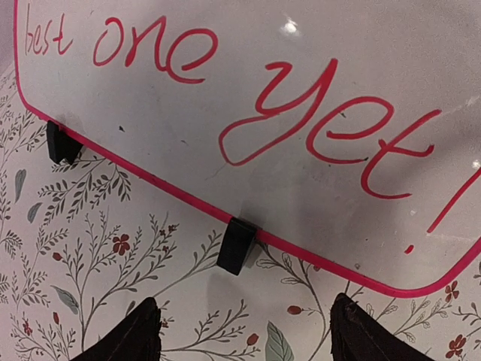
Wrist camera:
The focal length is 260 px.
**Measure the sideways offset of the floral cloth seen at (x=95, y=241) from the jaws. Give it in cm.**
Left: 10.3 cm.

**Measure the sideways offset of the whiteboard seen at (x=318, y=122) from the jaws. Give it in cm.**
Right: 2.6 cm.

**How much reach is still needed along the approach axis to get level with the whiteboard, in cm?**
Around 2.4 cm.

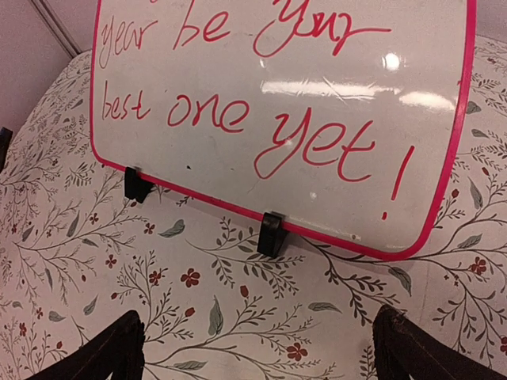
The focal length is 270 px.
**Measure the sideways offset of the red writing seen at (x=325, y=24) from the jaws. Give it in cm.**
Right: 4.2 cm.

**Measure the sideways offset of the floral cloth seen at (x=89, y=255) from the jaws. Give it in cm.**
Left: 17.9 cm.

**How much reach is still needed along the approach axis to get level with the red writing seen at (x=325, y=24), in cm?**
Around 10.8 cm.

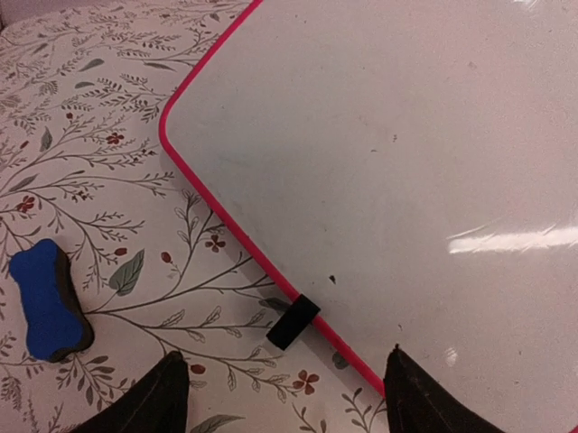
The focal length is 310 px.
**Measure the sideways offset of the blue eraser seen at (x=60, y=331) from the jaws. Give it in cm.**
Left: 12.2 cm.

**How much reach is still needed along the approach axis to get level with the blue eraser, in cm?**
Around 2.4 cm.

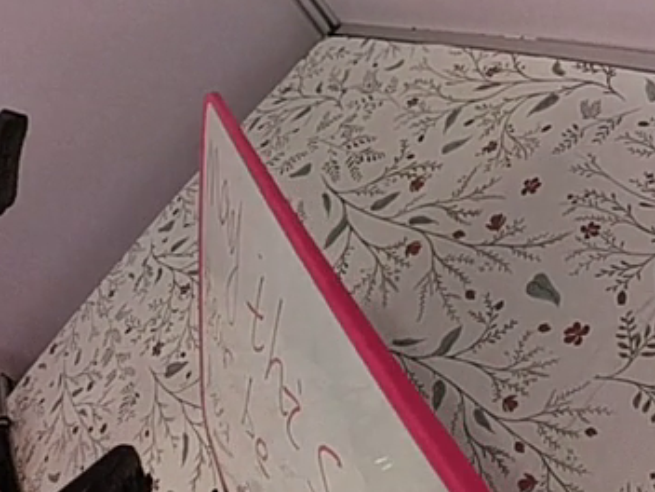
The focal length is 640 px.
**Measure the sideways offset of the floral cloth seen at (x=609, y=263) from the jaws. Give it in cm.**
Right: 13.6 cm.

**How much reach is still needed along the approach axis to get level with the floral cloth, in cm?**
Around 27.1 cm.

